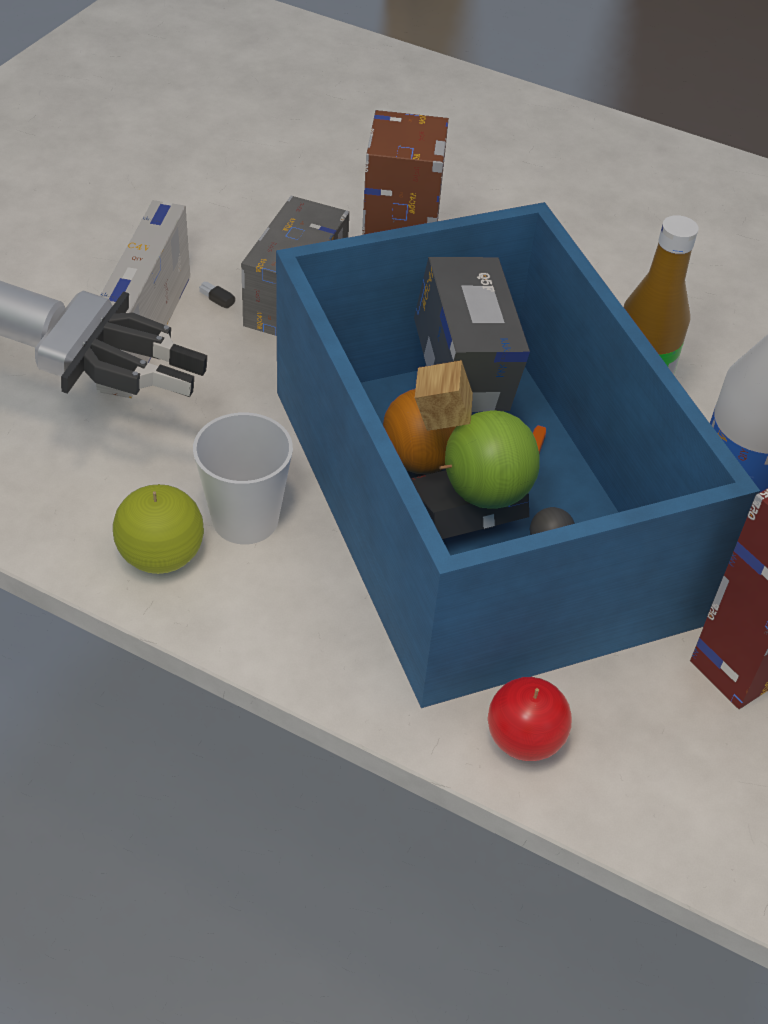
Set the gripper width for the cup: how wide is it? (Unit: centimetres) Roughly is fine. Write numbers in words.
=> Eight centimetres
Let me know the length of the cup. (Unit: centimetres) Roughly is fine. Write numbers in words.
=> Eleven centimetres
